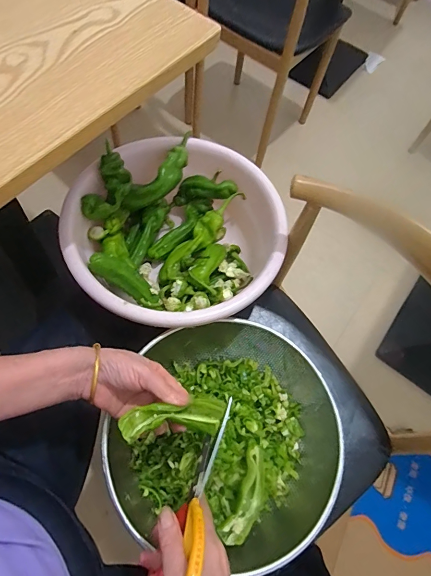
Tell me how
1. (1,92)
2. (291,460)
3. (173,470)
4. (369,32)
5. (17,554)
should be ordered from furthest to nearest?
(369,32), (1,92), (291,460), (173,470), (17,554)

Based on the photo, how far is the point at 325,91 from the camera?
149.0 cm

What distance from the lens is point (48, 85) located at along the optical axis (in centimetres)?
60.7

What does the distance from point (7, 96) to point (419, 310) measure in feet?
3.69

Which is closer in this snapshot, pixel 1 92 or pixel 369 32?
pixel 1 92

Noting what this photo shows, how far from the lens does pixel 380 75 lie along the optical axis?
1.61 m

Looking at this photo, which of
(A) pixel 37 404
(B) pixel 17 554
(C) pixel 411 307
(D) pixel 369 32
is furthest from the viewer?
(D) pixel 369 32

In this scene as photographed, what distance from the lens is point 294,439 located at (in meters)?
0.55

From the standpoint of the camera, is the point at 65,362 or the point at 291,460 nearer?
the point at 65,362

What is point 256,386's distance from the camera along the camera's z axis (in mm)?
559

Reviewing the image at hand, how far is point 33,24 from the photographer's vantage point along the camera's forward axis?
538 mm

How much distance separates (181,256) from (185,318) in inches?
6.42

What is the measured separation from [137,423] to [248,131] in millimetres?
1743

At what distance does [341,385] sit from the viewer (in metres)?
0.61

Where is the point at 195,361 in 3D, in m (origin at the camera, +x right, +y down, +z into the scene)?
(-0.032, 0.116, 0.587)

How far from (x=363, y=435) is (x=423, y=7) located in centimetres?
183.9

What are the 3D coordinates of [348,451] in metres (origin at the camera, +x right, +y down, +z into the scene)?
(0.204, 0.252, 0.569)

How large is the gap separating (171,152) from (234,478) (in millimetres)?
502

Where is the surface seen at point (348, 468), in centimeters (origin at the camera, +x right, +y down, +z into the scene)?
(20.3, 27.4, 56.3)

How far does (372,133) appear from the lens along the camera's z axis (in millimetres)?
1633

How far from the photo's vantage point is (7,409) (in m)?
0.36

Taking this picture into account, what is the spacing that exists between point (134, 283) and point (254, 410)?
0.833ft
